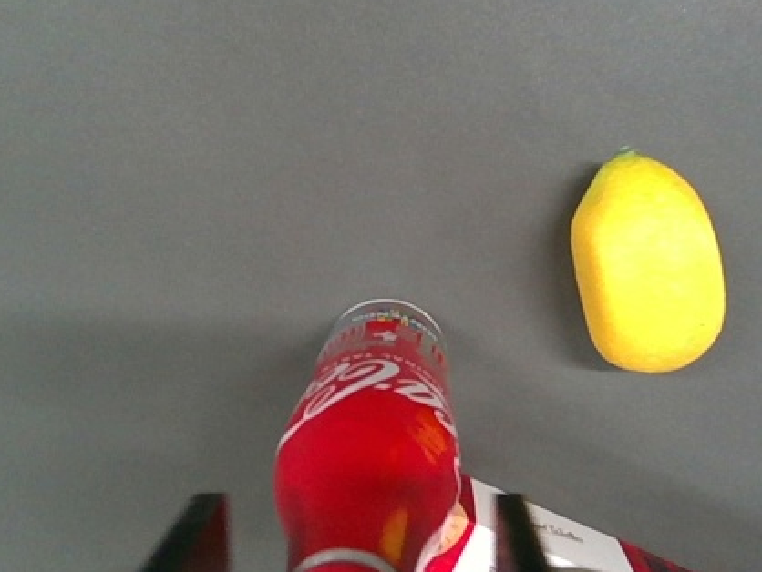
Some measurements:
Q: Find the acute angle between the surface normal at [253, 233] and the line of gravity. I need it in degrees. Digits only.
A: 0
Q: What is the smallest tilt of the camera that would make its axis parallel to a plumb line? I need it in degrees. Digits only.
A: 11
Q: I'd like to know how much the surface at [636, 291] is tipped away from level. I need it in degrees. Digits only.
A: 16
